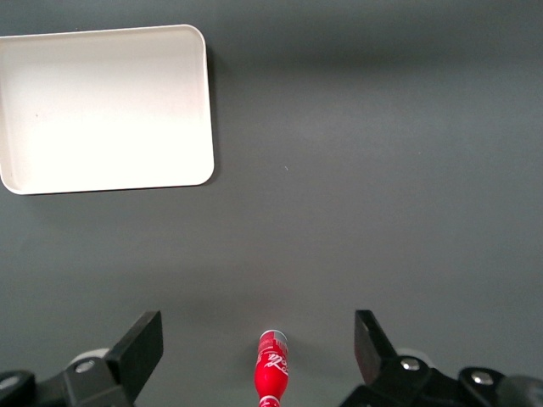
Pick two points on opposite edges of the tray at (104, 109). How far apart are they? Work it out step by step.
True span ≈ 27.1 cm
Edge pixels: (99, 32), (108, 189)
Apparent span = √((108 - 99)² + (189 - 32)²) = 157 px
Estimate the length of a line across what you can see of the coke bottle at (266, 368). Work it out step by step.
True span ≈ 4.9 cm
Edge pixels: (255, 368), (287, 368)
Apparent span = 287 - 255 = 32 px
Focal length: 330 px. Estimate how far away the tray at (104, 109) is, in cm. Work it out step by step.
Distance from the camera = focal length · true span / apparent span = 330 · 27.1 / 157 = 57.0 cm
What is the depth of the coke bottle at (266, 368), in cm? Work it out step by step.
Distance from the camera = focal length · true span / apparent span = 330 · 4.9 / 32 = 50.5 cm
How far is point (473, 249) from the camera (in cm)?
59.1
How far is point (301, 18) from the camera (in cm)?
55.4
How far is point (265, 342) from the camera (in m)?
0.570
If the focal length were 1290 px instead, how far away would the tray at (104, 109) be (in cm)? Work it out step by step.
Distance from the camera = focal length · true span / apparent span = 1290 · 27.1 / 157 = 222.7 cm
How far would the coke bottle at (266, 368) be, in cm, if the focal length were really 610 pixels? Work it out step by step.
Distance from the camera = focal length · true span / apparent span = 610 · 4.9 / 32 = 93.4 cm
